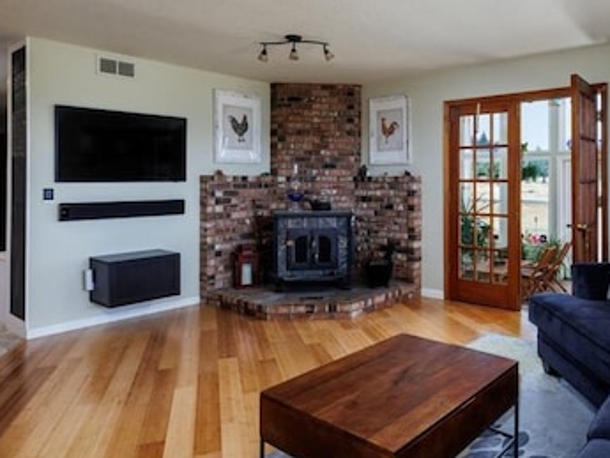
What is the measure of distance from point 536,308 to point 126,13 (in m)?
3.25

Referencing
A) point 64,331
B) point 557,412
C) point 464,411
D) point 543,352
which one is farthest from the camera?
point 64,331

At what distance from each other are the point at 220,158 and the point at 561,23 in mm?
3502

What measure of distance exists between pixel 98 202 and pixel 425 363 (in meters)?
3.41

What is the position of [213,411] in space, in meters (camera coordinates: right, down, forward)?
(-0.45, 0.95, 2.88)

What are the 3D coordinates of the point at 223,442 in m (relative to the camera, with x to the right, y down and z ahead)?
(-0.34, 0.98, 2.53)

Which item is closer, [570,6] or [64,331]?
[570,6]

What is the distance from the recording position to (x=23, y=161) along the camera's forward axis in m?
4.34

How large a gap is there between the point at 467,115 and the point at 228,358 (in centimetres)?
312

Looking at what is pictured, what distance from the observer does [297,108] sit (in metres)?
5.52

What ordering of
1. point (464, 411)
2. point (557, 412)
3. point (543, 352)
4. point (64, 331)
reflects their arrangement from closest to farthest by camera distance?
point (464, 411) → point (557, 412) → point (543, 352) → point (64, 331)

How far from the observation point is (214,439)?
2570mm

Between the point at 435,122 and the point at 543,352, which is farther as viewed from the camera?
the point at 435,122

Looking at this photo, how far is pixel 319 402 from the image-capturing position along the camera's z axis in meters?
1.86

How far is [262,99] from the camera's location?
18.1ft

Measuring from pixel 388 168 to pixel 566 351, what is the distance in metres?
3.17

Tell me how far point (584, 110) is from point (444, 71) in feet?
6.17

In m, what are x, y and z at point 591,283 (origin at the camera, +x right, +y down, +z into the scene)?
(1.77, 0.35, 2.80)

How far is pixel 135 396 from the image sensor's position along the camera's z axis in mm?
3142

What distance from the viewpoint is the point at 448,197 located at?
489cm

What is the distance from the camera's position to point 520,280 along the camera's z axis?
14.6 feet

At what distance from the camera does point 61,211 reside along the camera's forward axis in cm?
443

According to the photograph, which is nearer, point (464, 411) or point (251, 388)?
point (464, 411)
